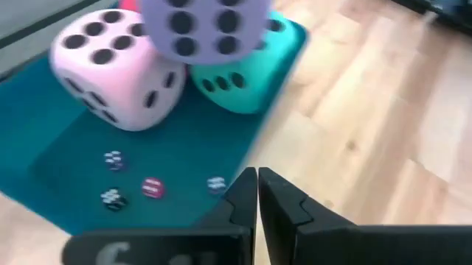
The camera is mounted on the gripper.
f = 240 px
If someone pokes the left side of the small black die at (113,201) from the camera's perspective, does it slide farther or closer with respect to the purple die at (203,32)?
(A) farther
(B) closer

(B) closer

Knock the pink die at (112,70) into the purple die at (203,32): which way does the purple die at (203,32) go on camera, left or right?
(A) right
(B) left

(A) right

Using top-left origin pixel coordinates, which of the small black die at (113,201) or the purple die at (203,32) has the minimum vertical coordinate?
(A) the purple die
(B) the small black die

(A) the purple die

